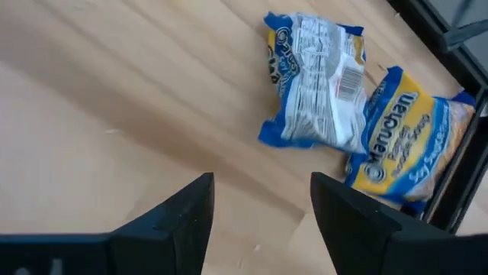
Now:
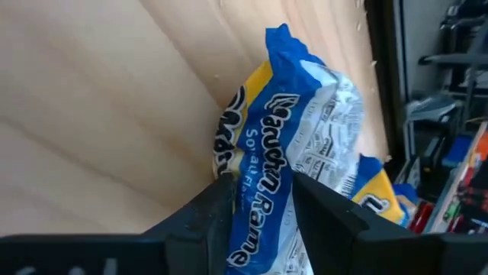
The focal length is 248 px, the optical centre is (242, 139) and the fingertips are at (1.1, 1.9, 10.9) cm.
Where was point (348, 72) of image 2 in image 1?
[365, 19]
